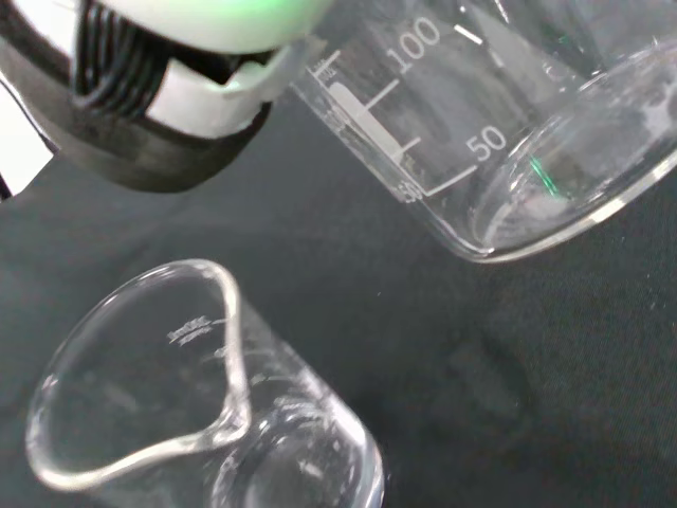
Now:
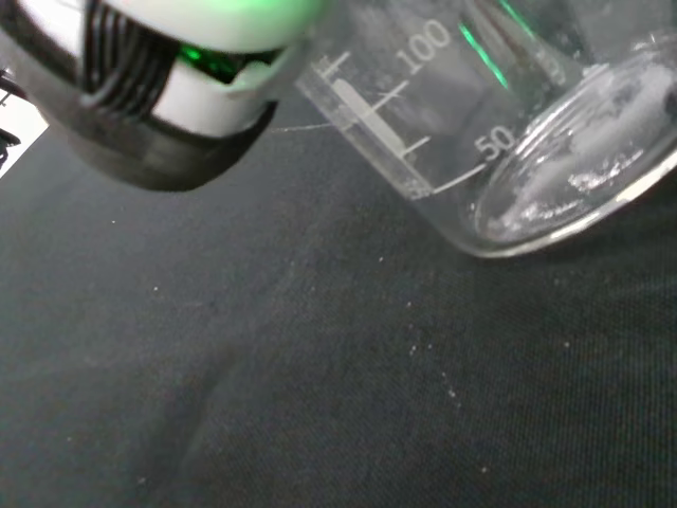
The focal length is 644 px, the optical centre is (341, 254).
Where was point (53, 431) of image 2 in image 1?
[357, 281]
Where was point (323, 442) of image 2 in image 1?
[591, 339]
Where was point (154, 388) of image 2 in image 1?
[444, 275]
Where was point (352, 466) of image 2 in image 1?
[614, 356]
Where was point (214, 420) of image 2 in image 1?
[502, 307]
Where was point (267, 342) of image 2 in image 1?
[538, 268]
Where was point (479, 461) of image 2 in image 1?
out of view
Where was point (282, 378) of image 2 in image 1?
[555, 294]
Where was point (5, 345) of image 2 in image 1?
[276, 203]
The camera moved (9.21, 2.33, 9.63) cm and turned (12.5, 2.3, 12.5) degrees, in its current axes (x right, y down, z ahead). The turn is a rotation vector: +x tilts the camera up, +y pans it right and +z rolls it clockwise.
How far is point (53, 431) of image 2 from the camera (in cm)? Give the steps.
Match in image 1: (357, 281)
Lens distortion: small
Corrected for the turn = (357, 281) rotated by (-12.5, -2.3, -12.5) degrees = (353, 423)
Parallax in x = 353 - 53 = 300 px
Pixels from centre = 353 - 341 = 12 px
Depth = (focal length * move right - pixels from centre * move ahead) / parallax = (644 * 9.21 - 12 * 9.63) / 300 = (5931.24 - 115.56) / 300 = 5815.68 / 300 = 19.4 cm
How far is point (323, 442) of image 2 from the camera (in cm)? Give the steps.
Match in image 1: (591, 339)
Lens distortion: small
Corrected for the turn = (591, 339) rotated by (-12.5, -2.3, -12.5) degrees = (600, 428)
Parallax in x = 600 - 323 = 277 px
Pixels from centre = 600 - 341 = 259 px
Depth = (focal length * move right - pixels from centre * move ahead) / parallax = (644 * 9.21 - 259 * 9.63) / 277 = (5931.24 - 2494.17) / 277 = 3437.07 / 277 = 12.4 cm
